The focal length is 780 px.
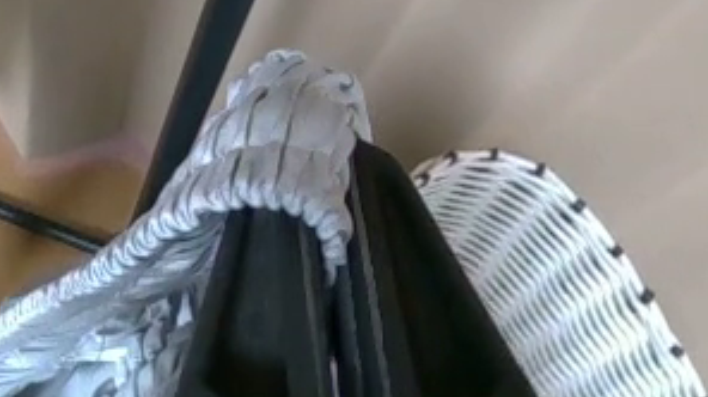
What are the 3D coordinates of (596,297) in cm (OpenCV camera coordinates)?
(15.7, 6.5, 52.7)

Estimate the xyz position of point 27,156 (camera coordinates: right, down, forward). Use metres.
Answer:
(-0.353, -0.045, 0.798)

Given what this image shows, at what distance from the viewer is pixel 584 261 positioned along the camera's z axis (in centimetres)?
53.1

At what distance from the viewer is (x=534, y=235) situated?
1.830 feet

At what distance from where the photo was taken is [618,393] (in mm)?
528

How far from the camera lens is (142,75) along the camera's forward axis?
0.73 metres

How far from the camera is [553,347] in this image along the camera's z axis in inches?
22.50

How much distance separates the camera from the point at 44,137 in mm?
772

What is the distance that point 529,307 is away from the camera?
0.58m

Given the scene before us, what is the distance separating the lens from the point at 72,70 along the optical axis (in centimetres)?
69.1

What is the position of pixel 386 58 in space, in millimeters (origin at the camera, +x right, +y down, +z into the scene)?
(25, -115, 645)

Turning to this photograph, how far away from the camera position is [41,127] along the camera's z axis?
0.76 meters
